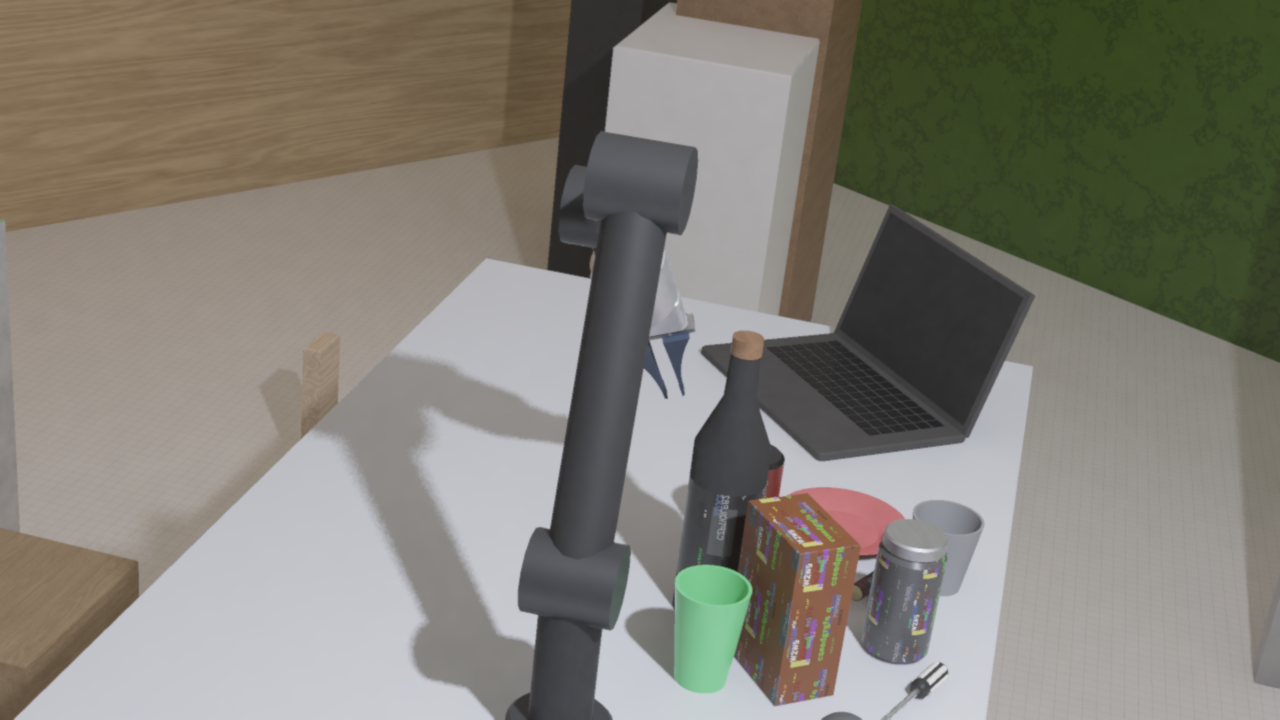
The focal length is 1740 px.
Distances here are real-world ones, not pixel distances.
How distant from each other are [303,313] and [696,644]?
302.3 centimetres

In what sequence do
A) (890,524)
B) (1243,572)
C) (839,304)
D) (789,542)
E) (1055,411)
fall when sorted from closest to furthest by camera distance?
1. (789,542)
2. (890,524)
3. (1243,572)
4. (1055,411)
5. (839,304)

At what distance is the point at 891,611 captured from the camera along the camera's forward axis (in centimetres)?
167.5

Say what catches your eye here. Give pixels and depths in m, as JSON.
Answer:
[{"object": "cup", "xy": [707, 625], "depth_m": 1.582}, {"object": "box", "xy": [795, 597], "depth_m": 1.567}]

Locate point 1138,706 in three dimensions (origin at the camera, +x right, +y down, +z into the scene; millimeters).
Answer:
(927, 645, 3230)

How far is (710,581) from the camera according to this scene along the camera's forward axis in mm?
1637

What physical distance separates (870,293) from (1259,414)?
8.256ft

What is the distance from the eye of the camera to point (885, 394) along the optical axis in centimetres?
224.5

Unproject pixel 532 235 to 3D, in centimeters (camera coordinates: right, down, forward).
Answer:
(-31.8, -36.9, 513.9)

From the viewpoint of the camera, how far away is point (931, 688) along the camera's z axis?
1648 millimetres

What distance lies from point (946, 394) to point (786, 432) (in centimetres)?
22.2

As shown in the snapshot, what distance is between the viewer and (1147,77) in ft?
16.264

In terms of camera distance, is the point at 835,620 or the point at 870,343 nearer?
the point at 835,620

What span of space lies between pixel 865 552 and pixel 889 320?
1.751ft

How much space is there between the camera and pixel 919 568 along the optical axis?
1651mm

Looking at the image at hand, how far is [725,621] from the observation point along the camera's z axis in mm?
1582

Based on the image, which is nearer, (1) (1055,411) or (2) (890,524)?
(2) (890,524)

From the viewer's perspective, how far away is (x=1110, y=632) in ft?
11.340
